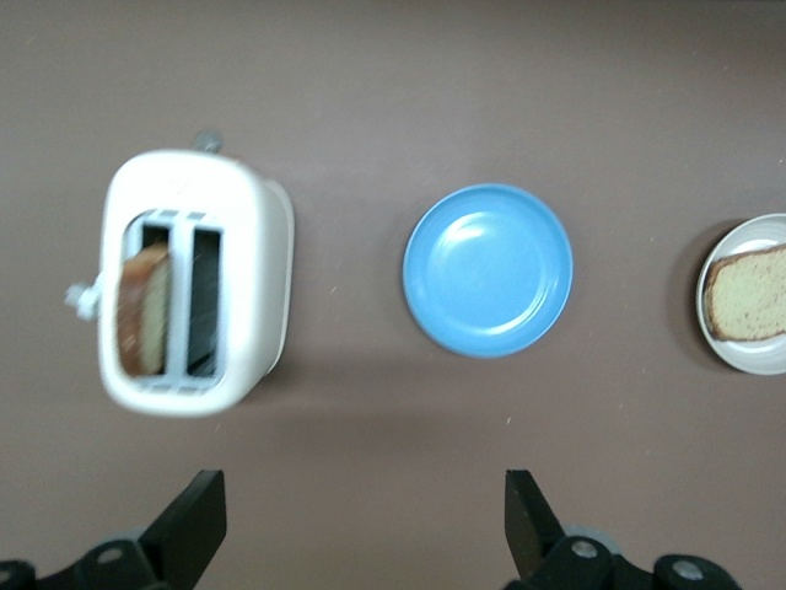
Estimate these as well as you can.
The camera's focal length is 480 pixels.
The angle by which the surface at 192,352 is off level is 79 degrees.
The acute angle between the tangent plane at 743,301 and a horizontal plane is 1 degree.
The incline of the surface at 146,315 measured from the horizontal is 77 degrees.
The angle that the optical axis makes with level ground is 84 degrees.
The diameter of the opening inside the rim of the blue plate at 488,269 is 187mm.
